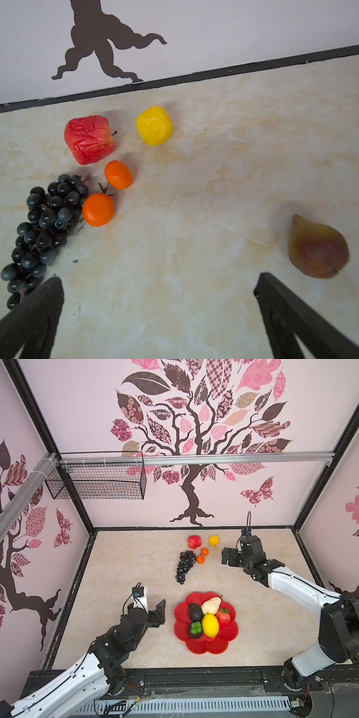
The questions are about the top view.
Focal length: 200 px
How far do the fingertips need to slide left or right to match up with the brown pear at column 317, row 249? Roughly is fine. Say it as you would aloud. Right fifteen centimetres
how far forward along the approach axis is the brown pear at column 317, row 249 relative to the finger tips
Roughly is fine. Say it as you would aloud. Eight centimetres
